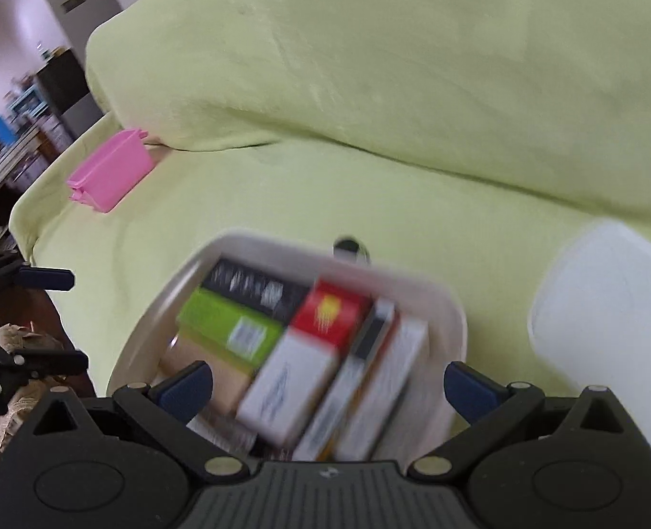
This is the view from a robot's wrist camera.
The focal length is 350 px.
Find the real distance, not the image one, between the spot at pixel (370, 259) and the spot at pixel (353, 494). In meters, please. About 0.402 m apart.
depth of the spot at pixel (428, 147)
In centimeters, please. Looks like 47.9 cm.
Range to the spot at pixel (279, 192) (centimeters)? Maybe 61.1 cm.
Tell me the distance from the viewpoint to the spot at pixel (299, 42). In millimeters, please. About 467 mm.
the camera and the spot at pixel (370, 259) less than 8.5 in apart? no
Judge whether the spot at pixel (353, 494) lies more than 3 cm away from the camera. yes
